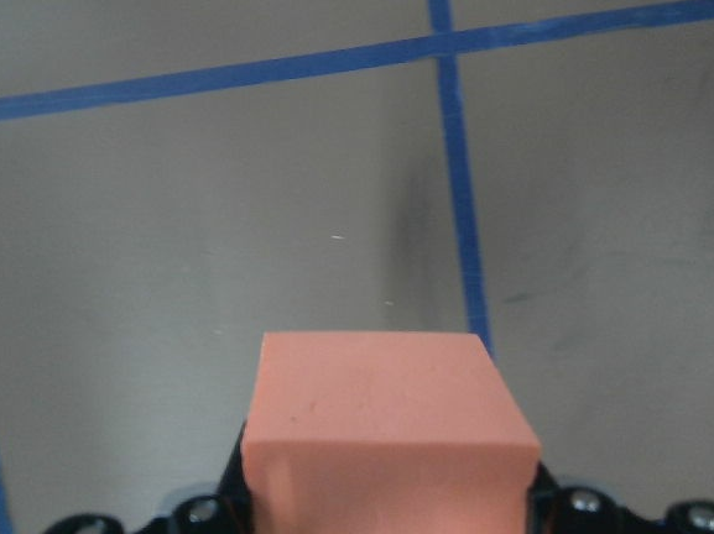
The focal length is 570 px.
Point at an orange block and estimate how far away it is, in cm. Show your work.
Location: (380, 432)
Edges: (245, 433), (532, 433)
Size in the image = 532 − 245 = 287 px
Actual size ≈ 5.8 cm
Depth = focal length × actual size / size in the image = 570 × 5.8 / 287 = 11.5 cm
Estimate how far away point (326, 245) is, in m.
0.27
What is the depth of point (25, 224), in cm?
26.6
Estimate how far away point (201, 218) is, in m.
0.26
